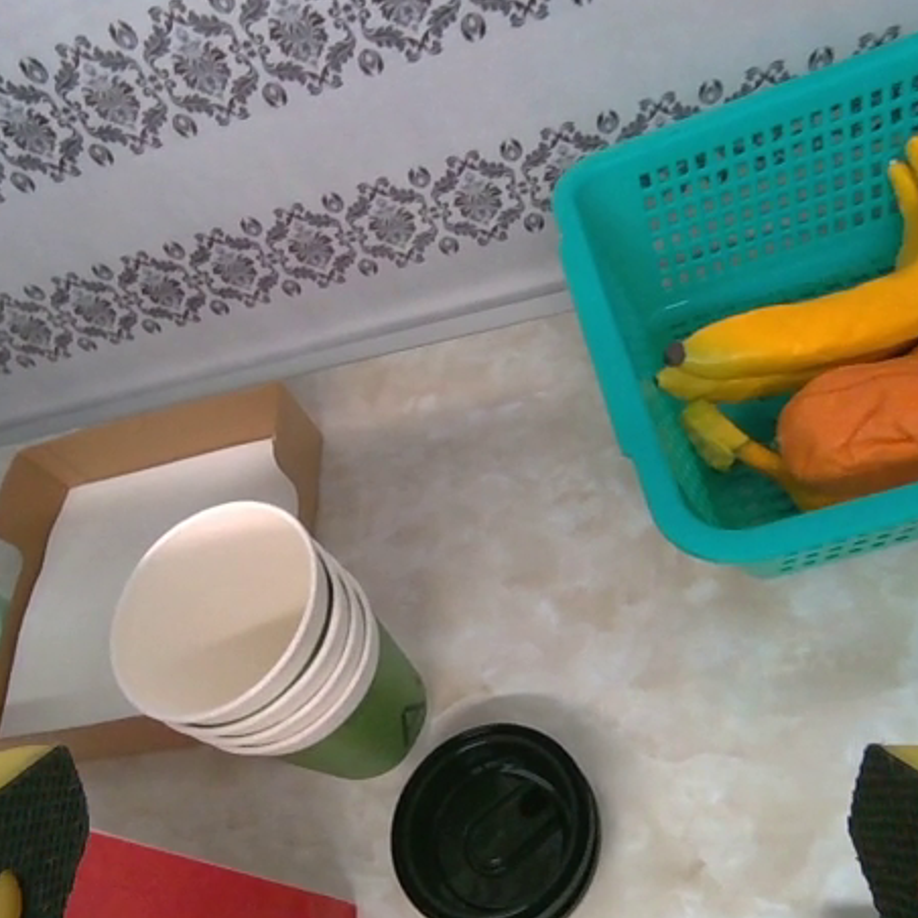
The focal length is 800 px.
On screen, must the teal basket at (752, 204) move down or up to reach the black lid at (494, 821)?
Answer:
down
As seen in the frame, on which horizontal side of the black lid at (494, 821) are the fingertips?
Answer:
left
Relative to the teal basket at (752, 204), is the gripper on the right or the left in this photo?
Answer:
left
Is advancing the gripper 50 centimeters too little to take its fingertips up to the black lid at (494, 821)? Answer yes or no.
Answer:
no
